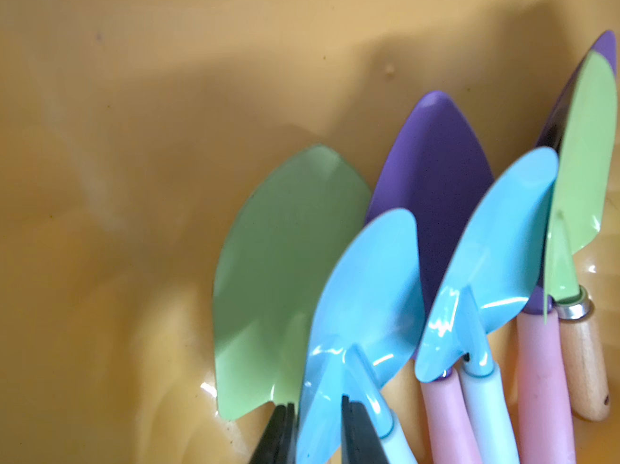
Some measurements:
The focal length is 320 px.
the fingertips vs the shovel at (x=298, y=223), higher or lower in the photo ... lower
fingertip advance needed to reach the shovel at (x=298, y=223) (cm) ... 4.5
